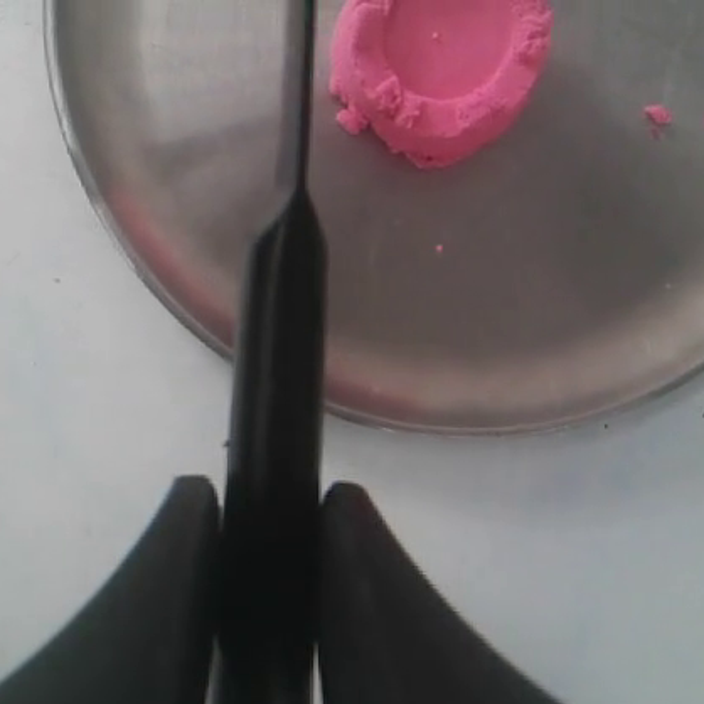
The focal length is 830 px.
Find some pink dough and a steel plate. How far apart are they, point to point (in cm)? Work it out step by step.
Pink dough: pixel (437, 74), depth ≈ 26.1 cm
Steel plate: pixel (612, 253), depth ≈ 26.7 cm
Gap across the image ≈ 7.9 cm
Depth gap = 26.7 - 26.1 = 0.6 cm
Distance = √(gap across the image² + depth gap²) = √(7.9² + 0.6²) = 7.9 cm
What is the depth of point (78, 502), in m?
0.27
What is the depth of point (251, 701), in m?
0.11
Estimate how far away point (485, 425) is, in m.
0.26
